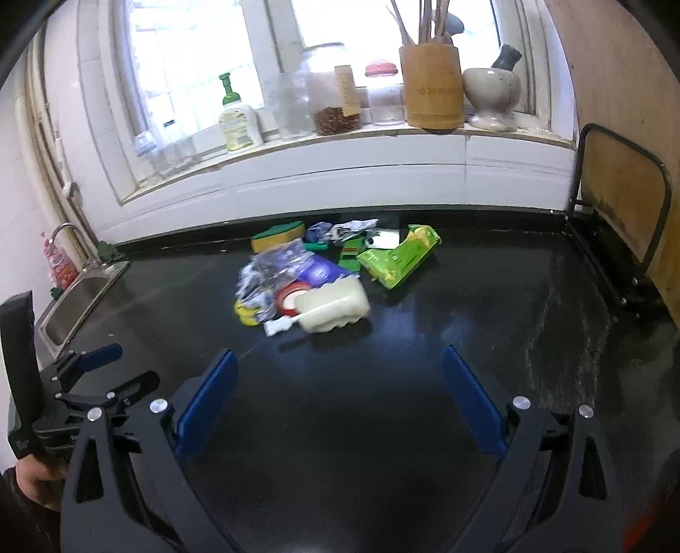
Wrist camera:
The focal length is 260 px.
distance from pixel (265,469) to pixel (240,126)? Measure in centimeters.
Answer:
53.3
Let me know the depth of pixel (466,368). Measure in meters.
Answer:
0.088
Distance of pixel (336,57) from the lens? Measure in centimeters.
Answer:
32.9
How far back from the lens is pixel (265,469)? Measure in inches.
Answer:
7.4
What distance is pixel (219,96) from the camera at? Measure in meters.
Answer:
0.408
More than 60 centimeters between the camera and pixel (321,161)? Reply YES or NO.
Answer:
NO
